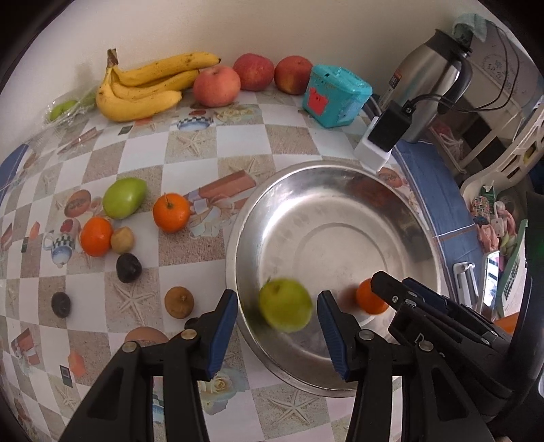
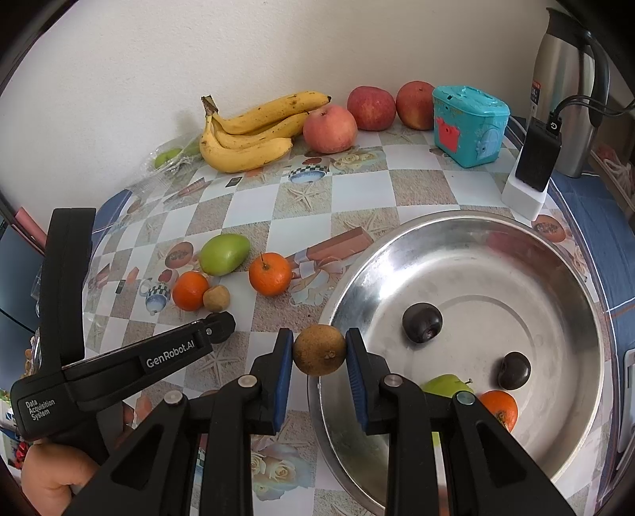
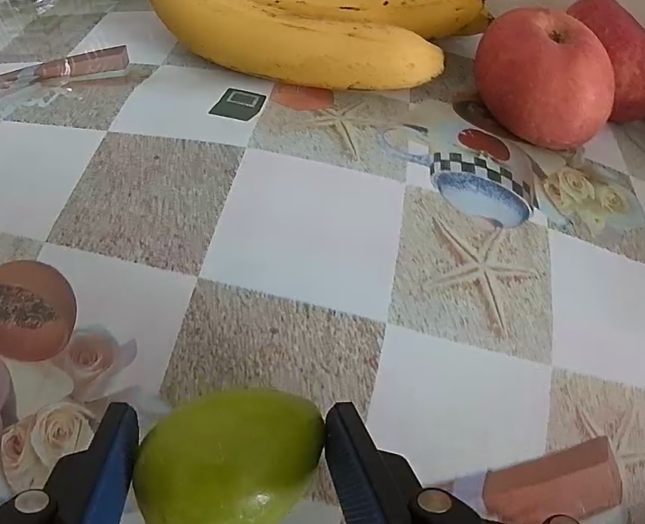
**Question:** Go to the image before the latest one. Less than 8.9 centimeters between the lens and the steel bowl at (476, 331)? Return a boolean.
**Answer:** False

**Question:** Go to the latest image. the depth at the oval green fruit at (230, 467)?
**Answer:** 8.8 centimeters.

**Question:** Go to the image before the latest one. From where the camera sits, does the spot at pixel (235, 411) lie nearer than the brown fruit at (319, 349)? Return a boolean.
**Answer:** True

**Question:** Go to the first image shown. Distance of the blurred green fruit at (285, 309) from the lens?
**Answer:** 12.0 centimeters, roughly.

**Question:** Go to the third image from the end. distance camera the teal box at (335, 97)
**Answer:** 23.3 centimeters, roughly.

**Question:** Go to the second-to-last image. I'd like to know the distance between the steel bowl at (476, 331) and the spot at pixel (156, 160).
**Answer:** About 64.6 centimeters, straight-line.

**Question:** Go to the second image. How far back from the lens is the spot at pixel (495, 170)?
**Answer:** Approximately 22.4 centimeters.

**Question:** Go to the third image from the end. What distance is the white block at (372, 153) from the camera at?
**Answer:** Approximately 25.6 centimeters.

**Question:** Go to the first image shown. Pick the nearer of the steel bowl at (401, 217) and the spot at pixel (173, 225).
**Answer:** The spot at pixel (173, 225), I think.

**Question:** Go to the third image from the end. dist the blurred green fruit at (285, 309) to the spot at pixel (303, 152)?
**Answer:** Around 20.8 centimeters, point to point.

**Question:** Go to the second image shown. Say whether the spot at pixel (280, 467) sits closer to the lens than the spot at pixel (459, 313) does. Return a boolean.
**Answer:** True

